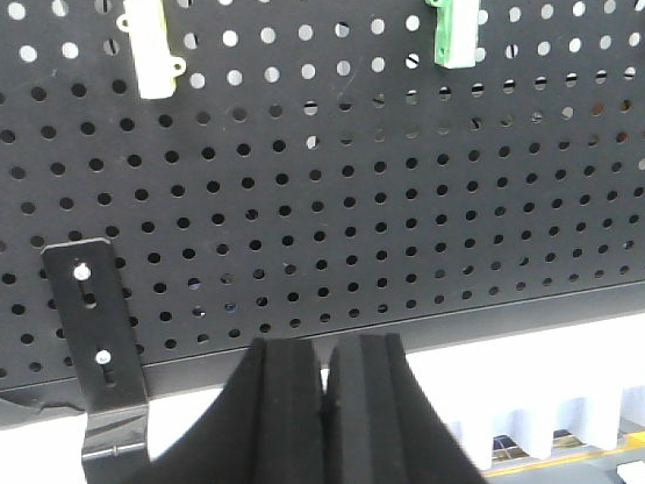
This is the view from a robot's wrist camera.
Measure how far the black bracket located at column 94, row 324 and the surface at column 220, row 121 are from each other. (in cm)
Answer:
11.3
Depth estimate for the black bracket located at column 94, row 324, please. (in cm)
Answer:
27.3
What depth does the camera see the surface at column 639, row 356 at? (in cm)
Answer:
33.0
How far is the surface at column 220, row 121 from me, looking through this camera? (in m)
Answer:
0.254
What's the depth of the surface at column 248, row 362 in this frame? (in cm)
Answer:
10.1
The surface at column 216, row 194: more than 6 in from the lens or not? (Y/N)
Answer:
Y
